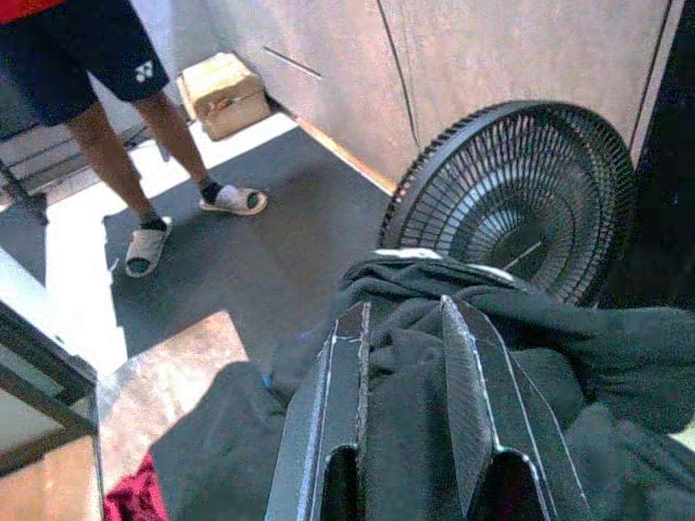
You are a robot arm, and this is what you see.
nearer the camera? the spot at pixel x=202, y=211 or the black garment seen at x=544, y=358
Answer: the black garment seen at x=544, y=358
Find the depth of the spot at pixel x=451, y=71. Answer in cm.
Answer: 77.0 cm
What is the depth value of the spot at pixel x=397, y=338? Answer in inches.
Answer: 6.4 in
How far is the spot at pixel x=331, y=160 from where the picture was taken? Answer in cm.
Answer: 141.3 cm
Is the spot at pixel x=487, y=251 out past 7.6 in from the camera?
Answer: yes
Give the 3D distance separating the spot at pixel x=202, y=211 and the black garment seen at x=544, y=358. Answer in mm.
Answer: 1308 mm
